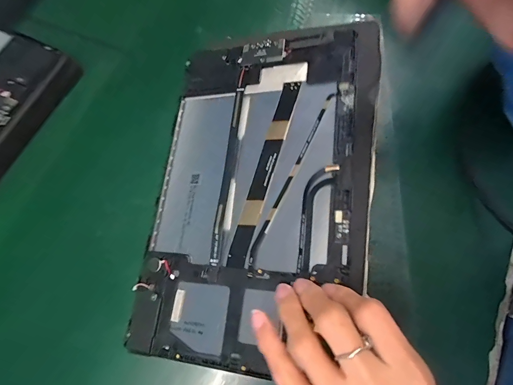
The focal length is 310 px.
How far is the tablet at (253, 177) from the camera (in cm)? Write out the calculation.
Edges: (304, 29), (234, 373)
Actual span: about 25.5 cm
Span in pixels = sqrt((304 - 234)^2 + (373 - 29)^2) = 351 px
Distance from the camera = focal length * actual span / span in pixels = 310 * 25.5 / 351 = 22.5 cm
